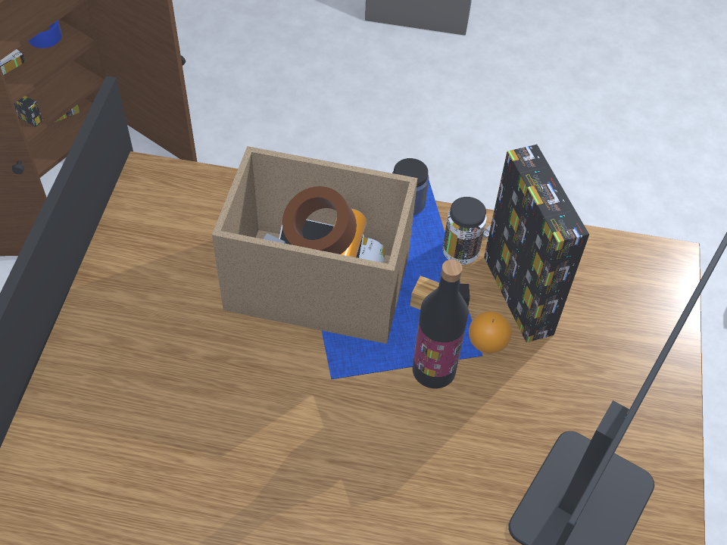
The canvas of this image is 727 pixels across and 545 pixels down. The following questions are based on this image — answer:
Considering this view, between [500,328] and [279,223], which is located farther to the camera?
[279,223]

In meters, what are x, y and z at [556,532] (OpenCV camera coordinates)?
(0.300, 0.405, 1.545)

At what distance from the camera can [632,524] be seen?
5.107 ft

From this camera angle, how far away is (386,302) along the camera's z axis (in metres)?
1.642

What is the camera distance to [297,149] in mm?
2921

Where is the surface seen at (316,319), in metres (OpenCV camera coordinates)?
(-0.081, 0.081, 1.731)

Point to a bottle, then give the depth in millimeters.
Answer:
[441, 330], 1546 millimeters

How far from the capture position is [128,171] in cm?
196.2

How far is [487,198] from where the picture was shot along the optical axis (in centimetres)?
283.3

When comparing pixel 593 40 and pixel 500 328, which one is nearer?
pixel 500 328

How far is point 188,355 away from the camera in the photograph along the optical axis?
1.721 m

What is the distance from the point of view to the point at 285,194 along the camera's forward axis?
1778 mm

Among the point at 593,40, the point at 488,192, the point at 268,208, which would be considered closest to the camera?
the point at 268,208

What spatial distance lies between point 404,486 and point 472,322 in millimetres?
313

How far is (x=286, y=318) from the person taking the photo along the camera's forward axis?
1.751 meters

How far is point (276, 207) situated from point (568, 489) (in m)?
0.718

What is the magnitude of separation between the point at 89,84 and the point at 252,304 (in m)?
1.368

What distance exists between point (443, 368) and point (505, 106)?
1592mm
